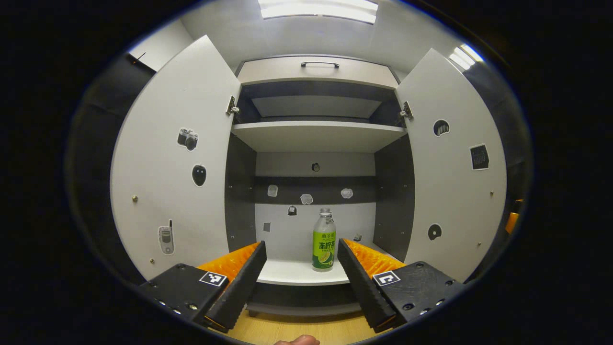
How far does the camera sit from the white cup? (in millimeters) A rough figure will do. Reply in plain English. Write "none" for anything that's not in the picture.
none
Range to point x=327, y=204? (in millimeters) A rough figure will do. Reply in plain English.
Around 576mm.
Point to the bottle, then give the depth in millimeters. Write "none" for anything that's not in the picture.
x=323, y=240, 358mm
distance point x=209, y=86 and point x=271, y=187
(in millimeters) A rough figure will do. Reply in plain English.
That's roughly 459mm.
